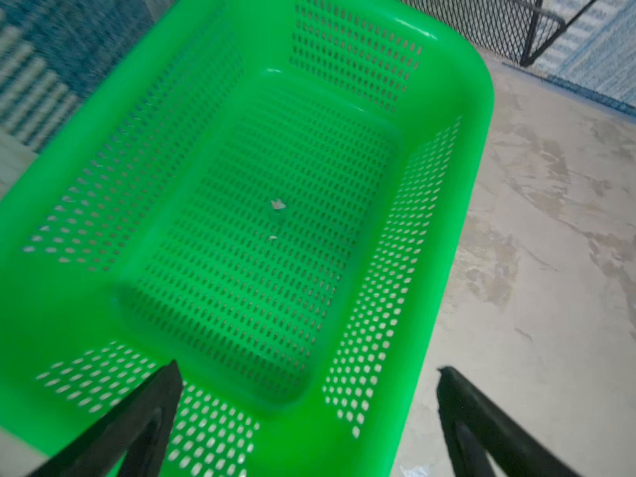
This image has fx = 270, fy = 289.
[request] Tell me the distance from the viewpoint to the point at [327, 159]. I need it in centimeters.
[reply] 29.3 cm
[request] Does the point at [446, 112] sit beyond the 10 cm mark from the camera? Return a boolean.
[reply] true
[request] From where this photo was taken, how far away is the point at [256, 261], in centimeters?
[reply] 25.0 cm
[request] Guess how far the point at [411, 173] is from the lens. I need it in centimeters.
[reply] 27.1 cm
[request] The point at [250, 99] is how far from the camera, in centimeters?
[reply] 29.7 cm
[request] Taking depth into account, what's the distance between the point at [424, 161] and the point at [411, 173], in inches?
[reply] 0.7 in
